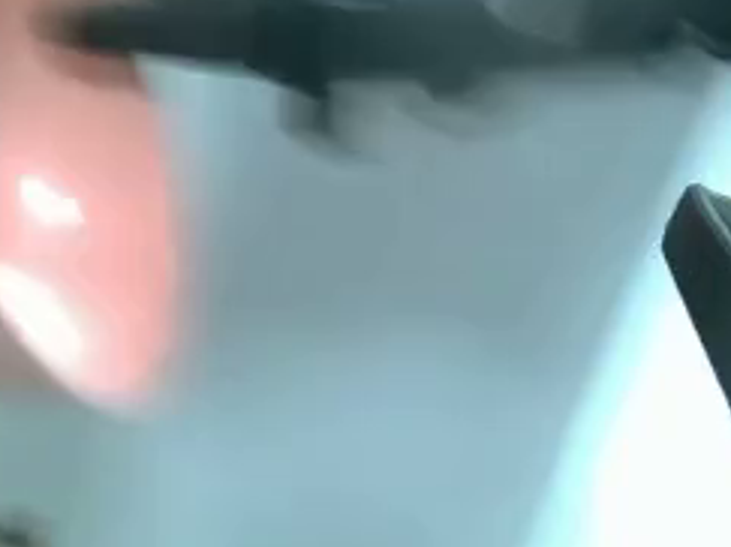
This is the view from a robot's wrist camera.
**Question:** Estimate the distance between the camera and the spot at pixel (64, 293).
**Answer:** The camera is 30.0 cm from the spot at pixel (64, 293).

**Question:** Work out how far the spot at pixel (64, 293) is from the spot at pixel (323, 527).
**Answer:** roughly 39.1 cm

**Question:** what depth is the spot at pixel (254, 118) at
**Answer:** Somewhere near 48.7 cm.

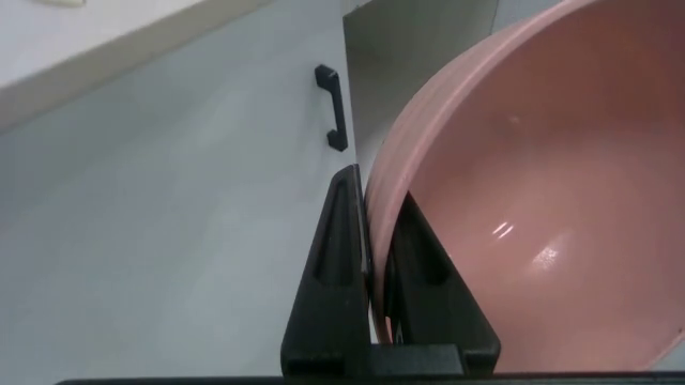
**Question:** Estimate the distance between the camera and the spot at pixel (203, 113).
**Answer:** The camera is 26.1 cm from the spot at pixel (203, 113).

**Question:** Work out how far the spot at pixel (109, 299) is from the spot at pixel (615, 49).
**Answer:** roughly 34.5 cm

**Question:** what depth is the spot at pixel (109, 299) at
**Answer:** Somewhere near 27.3 cm.

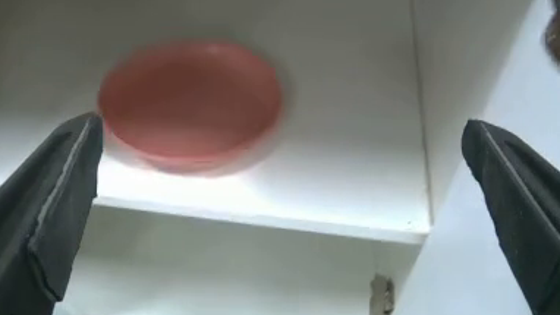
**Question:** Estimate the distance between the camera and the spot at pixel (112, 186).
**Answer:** The camera is 40.8 cm from the spot at pixel (112, 186).

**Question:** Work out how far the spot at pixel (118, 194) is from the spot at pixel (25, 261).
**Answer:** roughly 33.9 cm

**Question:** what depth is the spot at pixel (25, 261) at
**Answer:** Somewhere near 7.9 cm.

